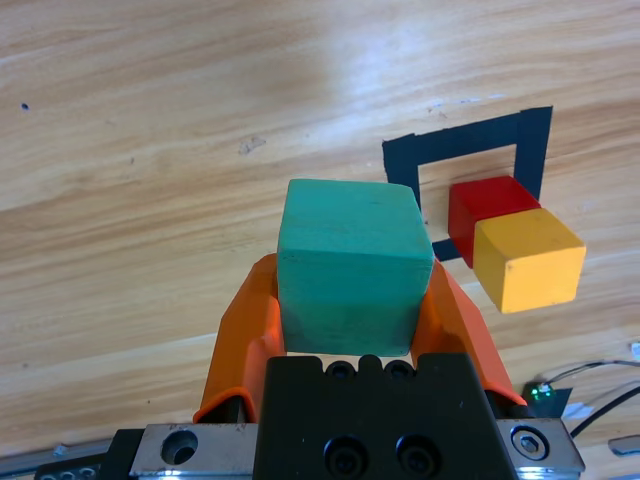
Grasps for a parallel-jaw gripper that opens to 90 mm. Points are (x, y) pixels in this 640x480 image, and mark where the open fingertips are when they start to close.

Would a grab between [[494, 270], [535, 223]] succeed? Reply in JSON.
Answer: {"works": false, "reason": "too_narrow"}

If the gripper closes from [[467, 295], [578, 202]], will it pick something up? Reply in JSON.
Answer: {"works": true}

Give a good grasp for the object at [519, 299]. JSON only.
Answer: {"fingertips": [[476, 293], [558, 193]]}

